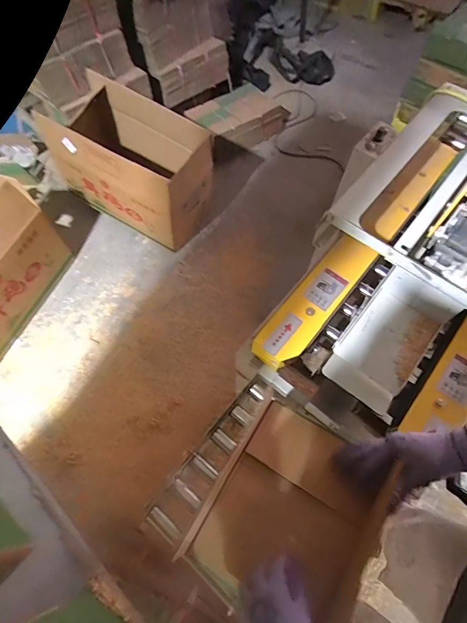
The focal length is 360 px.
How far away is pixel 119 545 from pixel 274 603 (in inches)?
32.11

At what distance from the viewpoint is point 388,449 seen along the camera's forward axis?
19.10 inches

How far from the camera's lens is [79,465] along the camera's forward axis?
4.019ft

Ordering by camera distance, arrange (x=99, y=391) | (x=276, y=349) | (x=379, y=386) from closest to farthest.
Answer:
1. (x=379, y=386)
2. (x=276, y=349)
3. (x=99, y=391)

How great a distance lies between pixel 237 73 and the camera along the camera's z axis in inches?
86.00

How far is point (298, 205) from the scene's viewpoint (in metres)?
1.712

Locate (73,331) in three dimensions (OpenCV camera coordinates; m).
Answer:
(-0.665, 0.084, 1.484)

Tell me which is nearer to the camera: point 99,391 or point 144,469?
point 144,469

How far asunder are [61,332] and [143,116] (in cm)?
94.1

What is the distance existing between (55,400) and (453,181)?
4.713 ft

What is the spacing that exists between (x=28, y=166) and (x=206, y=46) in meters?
1.071

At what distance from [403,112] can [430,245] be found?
53.00 inches

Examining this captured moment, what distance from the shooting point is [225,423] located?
0.657 meters

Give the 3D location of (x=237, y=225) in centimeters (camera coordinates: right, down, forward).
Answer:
(2.0, -42.7, 177.1)

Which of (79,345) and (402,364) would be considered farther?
(79,345)

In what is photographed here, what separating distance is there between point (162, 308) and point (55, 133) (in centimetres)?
76.0

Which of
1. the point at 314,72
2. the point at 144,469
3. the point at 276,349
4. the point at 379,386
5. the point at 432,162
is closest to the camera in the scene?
the point at 379,386

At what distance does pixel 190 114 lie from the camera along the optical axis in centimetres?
173.3

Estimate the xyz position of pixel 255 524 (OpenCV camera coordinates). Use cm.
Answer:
(3.2, 30.8, 51.8)

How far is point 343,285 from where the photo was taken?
0.687 m

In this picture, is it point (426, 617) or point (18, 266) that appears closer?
point (426, 617)

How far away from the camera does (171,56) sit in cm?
167.6

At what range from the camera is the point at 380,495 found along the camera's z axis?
506mm
